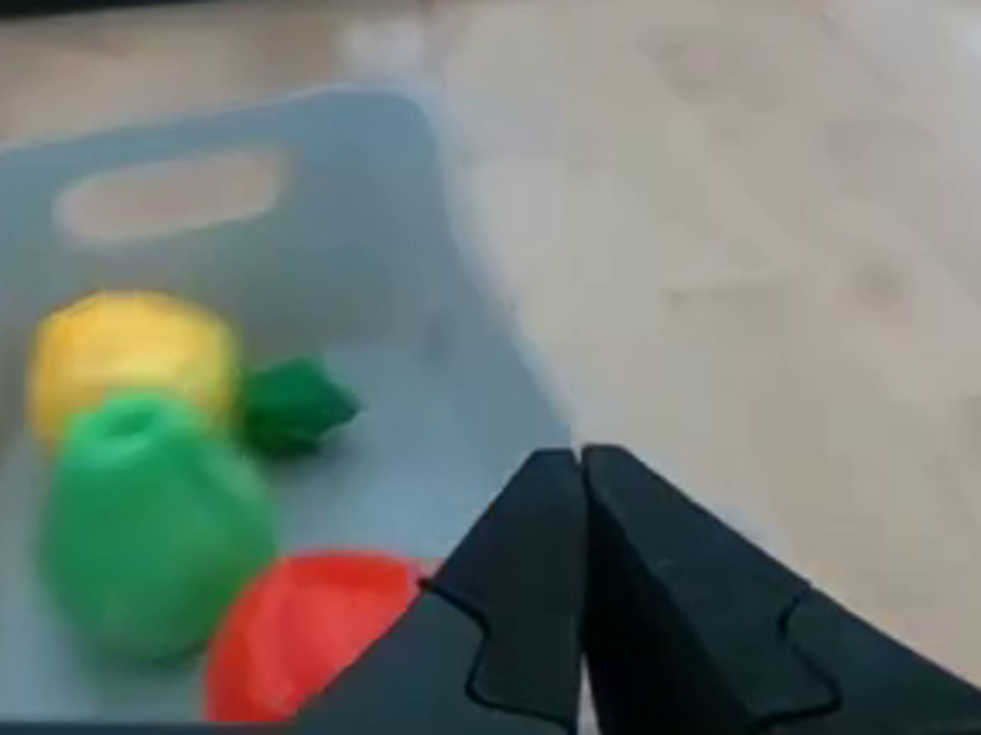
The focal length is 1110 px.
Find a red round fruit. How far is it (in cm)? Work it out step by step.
Pixel: (329, 599)
Edges: (207, 707), (378, 555)
Apparent size = √((378 − 207)² + (707 − 555)²) = 229 px
True size ≈ 4.0 cm
Distance = focal length × true size / apparent size = 1110 × 4.0 / 229 = 19.4 cm
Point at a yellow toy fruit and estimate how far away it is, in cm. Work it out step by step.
Pixel: (124, 336)
Edges: (27, 377), (238, 352)
Apparent size = √((238 − 27)² + (377 − 352)²) = 212 px
True size ≈ 5.0 cm
Distance = focal length × true size / apparent size = 1110 × 5.0 / 212 = 26.2 cm
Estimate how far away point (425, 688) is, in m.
0.06
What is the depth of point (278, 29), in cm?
53.6
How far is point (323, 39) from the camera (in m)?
0.52
